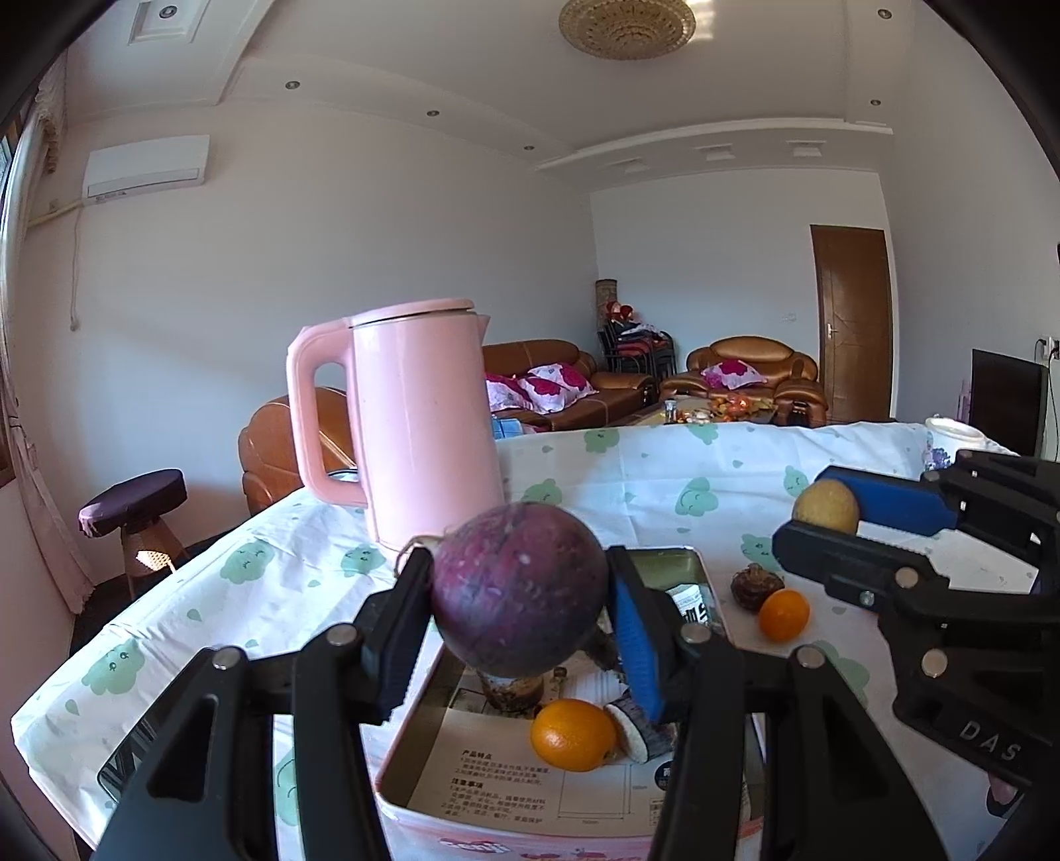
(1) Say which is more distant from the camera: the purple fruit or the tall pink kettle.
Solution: The tall pink kettle.
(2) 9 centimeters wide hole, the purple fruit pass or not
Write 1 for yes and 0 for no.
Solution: 1
